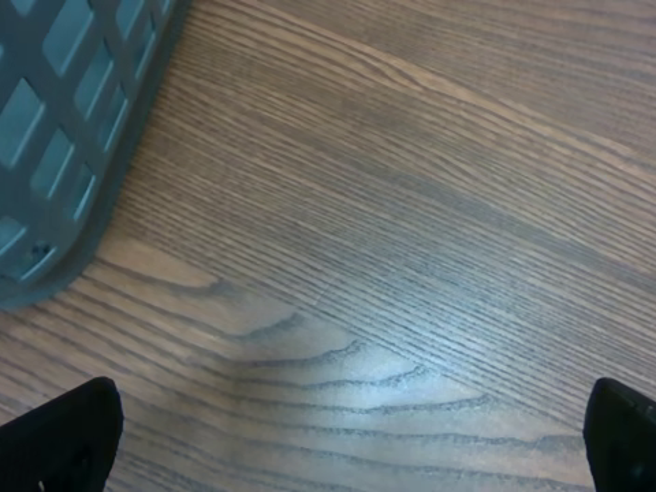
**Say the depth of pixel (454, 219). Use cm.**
The z-distance from the camera to pixel (454, 219) is 22.7 cm.

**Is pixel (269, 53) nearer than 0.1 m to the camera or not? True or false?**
False

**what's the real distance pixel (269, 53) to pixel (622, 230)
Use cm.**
Pixel (622, 230) lies at a distance from pixel (269, 53) of about 21.9 cm.

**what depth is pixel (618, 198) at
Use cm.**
The distance between the lens and pixel (618, 198) is 23.7 cm.

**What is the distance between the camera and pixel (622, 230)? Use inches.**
The depth of pixel (622, 230) is 9.1 in.

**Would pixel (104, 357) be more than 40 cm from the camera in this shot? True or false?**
False

